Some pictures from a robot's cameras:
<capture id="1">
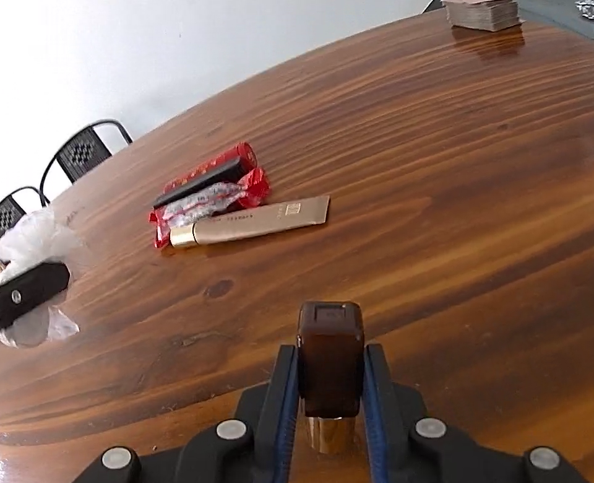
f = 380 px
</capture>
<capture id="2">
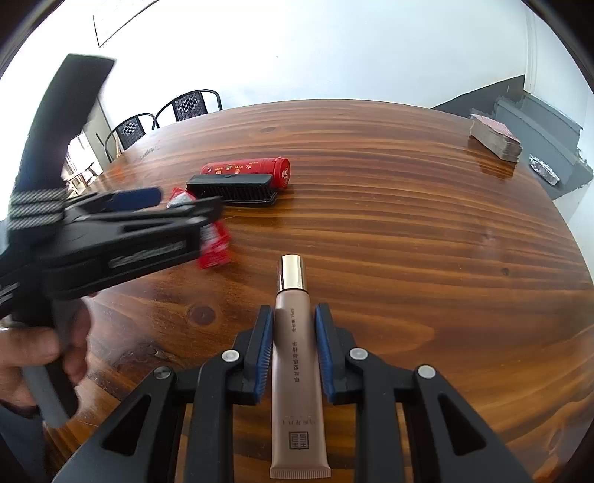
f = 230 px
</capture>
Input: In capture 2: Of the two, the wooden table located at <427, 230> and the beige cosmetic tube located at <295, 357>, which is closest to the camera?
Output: The beige cosmetic tube
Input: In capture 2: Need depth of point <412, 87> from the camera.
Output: 109.6 cm
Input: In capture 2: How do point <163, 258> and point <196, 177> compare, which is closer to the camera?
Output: Point <163, 258>
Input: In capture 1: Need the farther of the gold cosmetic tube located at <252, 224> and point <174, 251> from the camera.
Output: Point <174, 251>
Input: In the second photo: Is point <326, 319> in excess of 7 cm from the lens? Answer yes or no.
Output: Yes
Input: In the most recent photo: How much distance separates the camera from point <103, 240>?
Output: 6.7 cm
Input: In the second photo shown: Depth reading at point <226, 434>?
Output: 4.4 cm
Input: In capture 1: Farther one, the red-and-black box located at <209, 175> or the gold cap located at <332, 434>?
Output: The red-and-black box
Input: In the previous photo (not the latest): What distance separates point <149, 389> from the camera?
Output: 20.9 cm
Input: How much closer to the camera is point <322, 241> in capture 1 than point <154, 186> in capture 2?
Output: 3.8 cm
